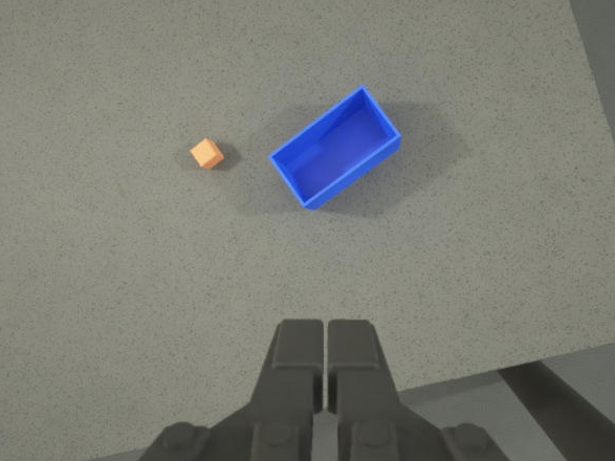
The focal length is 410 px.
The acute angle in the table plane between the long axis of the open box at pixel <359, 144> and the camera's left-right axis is 35°.
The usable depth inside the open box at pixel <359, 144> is 5.9cm.
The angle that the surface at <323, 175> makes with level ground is 0°.
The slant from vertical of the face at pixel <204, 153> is 89°.
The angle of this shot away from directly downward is 11°.
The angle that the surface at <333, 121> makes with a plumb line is 0°.
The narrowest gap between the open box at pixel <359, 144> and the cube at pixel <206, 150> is 7.4cm.
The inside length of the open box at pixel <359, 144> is 11.8cm.
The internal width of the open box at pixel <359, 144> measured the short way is 6.1cm.
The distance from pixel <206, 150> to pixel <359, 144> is 18.1cm.
